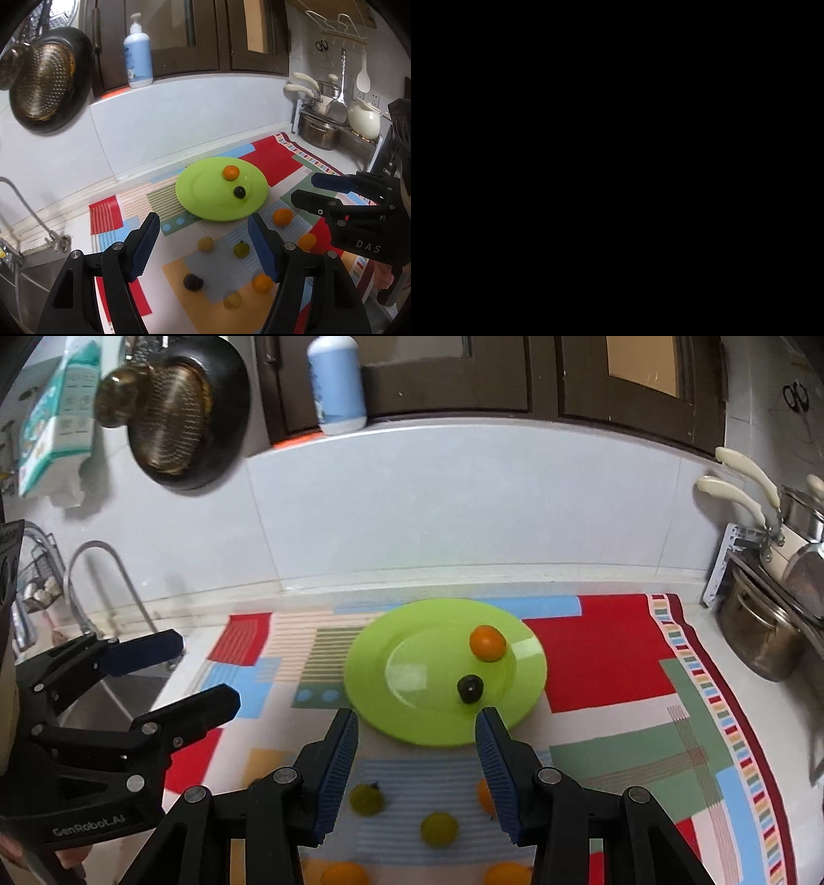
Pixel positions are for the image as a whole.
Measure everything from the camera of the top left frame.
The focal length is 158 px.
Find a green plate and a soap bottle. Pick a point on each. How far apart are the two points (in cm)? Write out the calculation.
Green plate: pixel (200, 189), depth ≈ 38.0 cm
Soap bottle: pixel (137, 54), depth ≈ 23.7 cm
Difference across the image ≈ 31.6 cm
Depth difference = 38.0 - 23.7 = 14.3 cm
Straight-line distance = √(difference across the image² + depth difference²) = √(31.6² + 14.3²) = 34.7 cm
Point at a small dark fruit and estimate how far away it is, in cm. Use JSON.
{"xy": [239, 192], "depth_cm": 33.8}
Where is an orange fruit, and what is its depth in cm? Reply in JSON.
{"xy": [230, 172], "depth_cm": 37.7}
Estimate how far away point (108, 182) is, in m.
0.35
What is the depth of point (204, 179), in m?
0.41
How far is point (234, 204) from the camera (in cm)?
33.4
